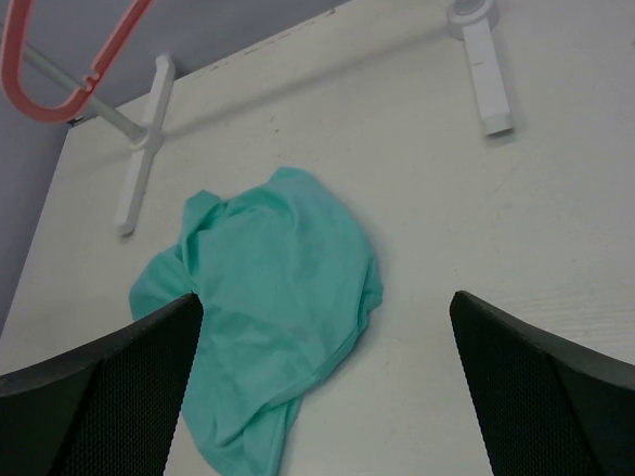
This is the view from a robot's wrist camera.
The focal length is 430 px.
- Which object, pixel (403, 18) or pixel (553, 62), has more distance to the camera?
- pixel (403, 18)
- What's the distance to pixel (390, 324) from the camera position? Report lengths in cm.
- 42.4 cm
- For pixel (600, 164) and pixel (557, 67), which is farther from the camera?
- pixel (557, 67)
- What depth would a depth sensor at the camera report for pixel (456, 211)? Report lengths in cm.
- 43.5 cm
- What's the range from the camera to pixel (438, 162)? Report lengths in cm.
- 46.8 cm
